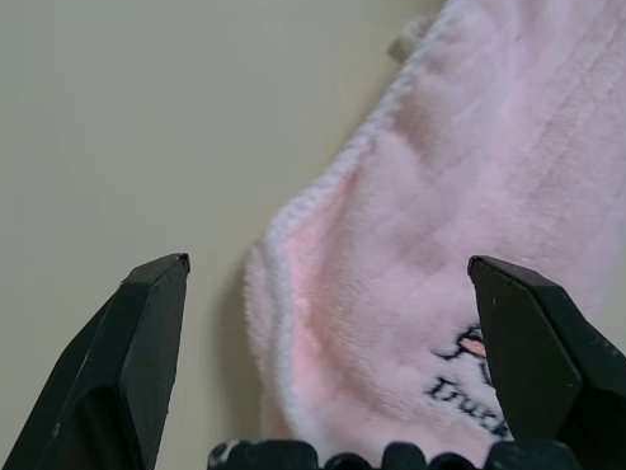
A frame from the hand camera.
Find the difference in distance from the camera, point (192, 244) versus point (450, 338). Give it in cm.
about 3.8 cm

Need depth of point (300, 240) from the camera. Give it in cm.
about 20.4 cm

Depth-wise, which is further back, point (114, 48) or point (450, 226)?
point (114, 48)

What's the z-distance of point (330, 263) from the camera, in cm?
about 19.7 cm

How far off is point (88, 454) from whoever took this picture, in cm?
about 7.2 cm

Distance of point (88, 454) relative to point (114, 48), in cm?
about 27.2 cm

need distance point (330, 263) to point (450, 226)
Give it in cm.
about 4.9 cm

